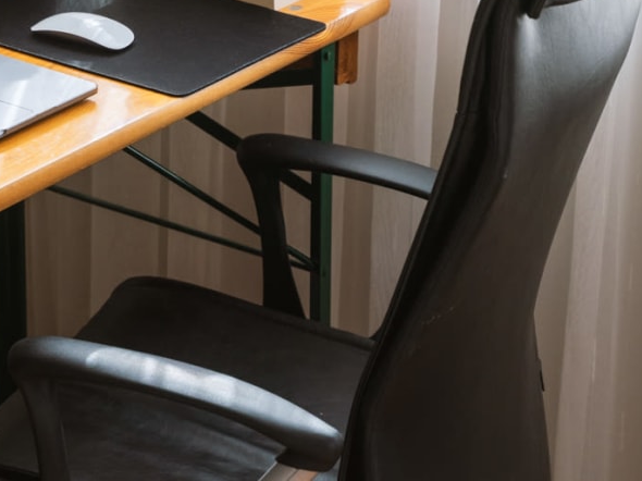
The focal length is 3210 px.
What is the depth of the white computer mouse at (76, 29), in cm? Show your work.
Edges: (40, 20), (133, 43)
Physical size ≈ 10.8 cm
Size in the image = √((133 - 40)² + (43 - 20)²) = 96 px
Depth = focal length · physical size / size in the image = 3210 · 10.8 / 96 = 361.1 cm
